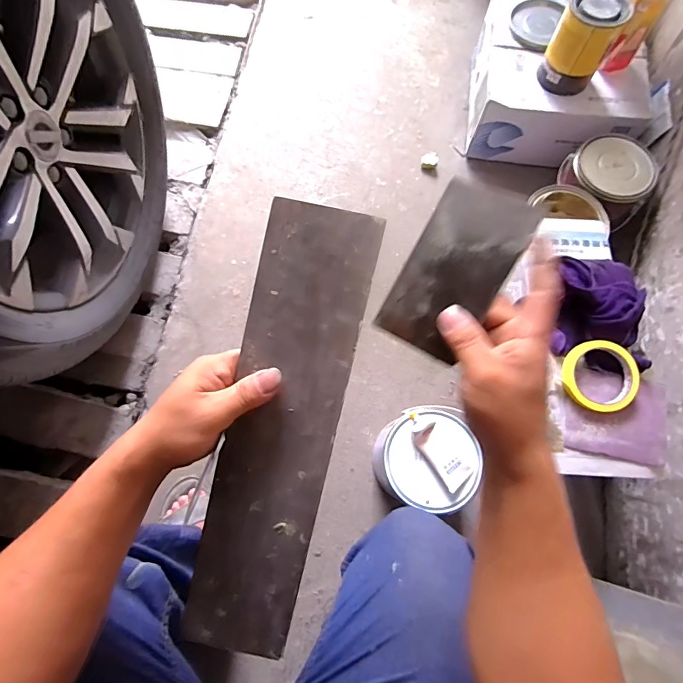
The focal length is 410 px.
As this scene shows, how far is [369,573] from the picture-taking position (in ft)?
1.66

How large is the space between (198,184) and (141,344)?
0.41 metres

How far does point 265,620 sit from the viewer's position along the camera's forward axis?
0.35 meters

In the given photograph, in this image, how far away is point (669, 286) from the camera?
0.77 metres

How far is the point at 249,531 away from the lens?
34.0cm

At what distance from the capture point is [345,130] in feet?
3.39

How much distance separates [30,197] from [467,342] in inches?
25.44

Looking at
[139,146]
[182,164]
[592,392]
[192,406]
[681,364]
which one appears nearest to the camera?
[192,406]

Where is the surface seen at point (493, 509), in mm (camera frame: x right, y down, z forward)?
(112, 125, 311)

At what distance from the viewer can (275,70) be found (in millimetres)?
1101

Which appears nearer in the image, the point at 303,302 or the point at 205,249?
the point at 303,302

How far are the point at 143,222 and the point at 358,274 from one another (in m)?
0.73

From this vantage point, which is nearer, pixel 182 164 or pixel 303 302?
pixel 303 302

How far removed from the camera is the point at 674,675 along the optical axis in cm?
51.8

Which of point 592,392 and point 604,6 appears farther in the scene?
point 604,6

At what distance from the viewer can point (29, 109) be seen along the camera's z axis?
0.58 meters

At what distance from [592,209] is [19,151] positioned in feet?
3.12

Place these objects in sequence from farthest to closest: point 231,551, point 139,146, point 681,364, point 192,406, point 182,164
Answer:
point 182,164 > point 139,146 > point 681,364 > point 231,551 > point 192,406

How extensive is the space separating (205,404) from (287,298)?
10.0cm

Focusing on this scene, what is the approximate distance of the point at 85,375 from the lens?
873 mm

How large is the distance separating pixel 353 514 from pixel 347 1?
54.37 inches

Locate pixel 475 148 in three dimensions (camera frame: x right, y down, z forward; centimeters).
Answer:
(32.1, -46.3, 98.7)

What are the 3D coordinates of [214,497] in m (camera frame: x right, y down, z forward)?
(-0.103, 0.127, 0.338)
